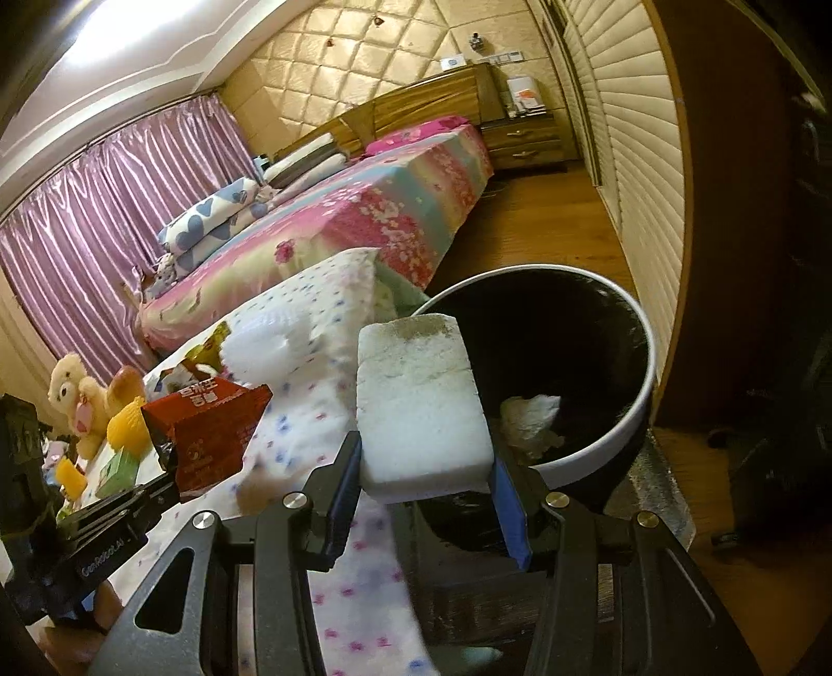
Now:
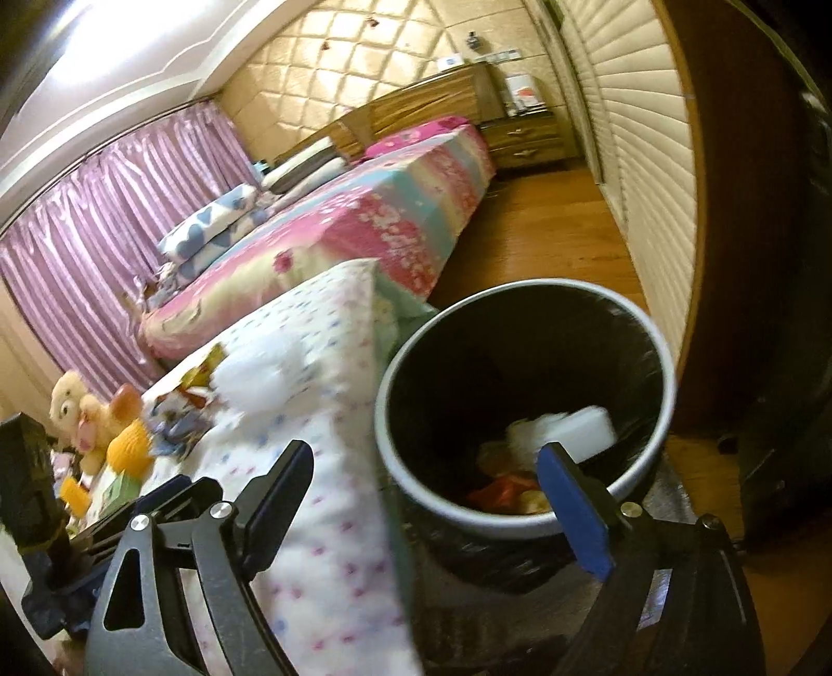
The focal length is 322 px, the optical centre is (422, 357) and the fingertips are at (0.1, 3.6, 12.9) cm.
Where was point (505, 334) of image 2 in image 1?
[501, 314]
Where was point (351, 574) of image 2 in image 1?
[352, 528]
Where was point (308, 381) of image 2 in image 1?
[313, 353]
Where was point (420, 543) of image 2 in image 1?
[416, 506]
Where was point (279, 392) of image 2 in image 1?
[286, 361]
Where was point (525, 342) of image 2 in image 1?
[520, 323]
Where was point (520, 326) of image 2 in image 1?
[514, 307]
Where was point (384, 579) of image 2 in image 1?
[383, 536]
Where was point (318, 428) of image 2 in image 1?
[323, 394]
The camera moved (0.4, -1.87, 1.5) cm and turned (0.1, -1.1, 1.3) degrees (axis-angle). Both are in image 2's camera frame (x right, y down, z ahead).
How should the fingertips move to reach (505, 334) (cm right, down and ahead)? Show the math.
Same point in image 1: (501, 314)
Lens distortion: small
With the camera's turn undone = (501, 314) rotated by (-0.1, 1.1, -1.3) degrees = (507, 313)
Disparity in y = 313 - 334 = -21 px
Pixels from centre = 313 - 357 = -44 px
Depth = (focal length × move down - pixels from centre × move ahead) / disparity = (322 × (-1.87) - (-44) × 1.5) / (-21) = (-602.14 - (-66)) / (-21) = -536.14 / (-21) = 25.5 cm
Right of the camera ≈ 6.8 cm
Down from the camera ≈ -1.9 cm
From the fingertips = (right, down, depth) - fingertips = (6.8, -1.9, 25.5) - (0.1, 3.6, 12.9) = (6.7, -5.5, 12.6) cm
Between the fingers? no
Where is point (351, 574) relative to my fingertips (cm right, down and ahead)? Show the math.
Same point in image 1: (352, 528)
Lens distortion: too large to triangulate
Depth by eye ≈ 12.6 cm
Right of the camera ≈ -3.4 cm
Down from the camera ≈ 10.5 cm
From the fingertips = (right, down, depth) - fingertips = (-3.4, 10.5, 12.6) - (0.1, 3.6, 12.9) = (-3.5, 6.9, -0.3) cm
Between the fingers? no
